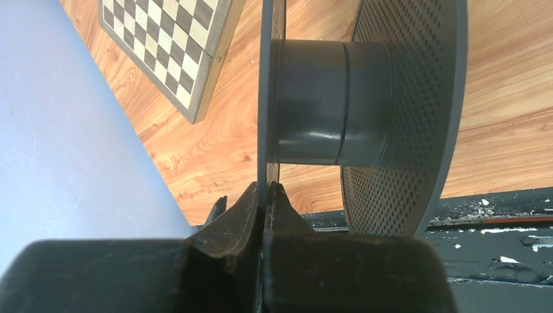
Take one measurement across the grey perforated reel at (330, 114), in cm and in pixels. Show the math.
True span ≈ 7.2 cm
Edges: (259, 113), (459, 118)
Apparent span = √((459 - 259)² + (118 - 113)²) = 200 px
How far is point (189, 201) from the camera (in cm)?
67.1
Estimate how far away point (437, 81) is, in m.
0.11
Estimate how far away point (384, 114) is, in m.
0.14
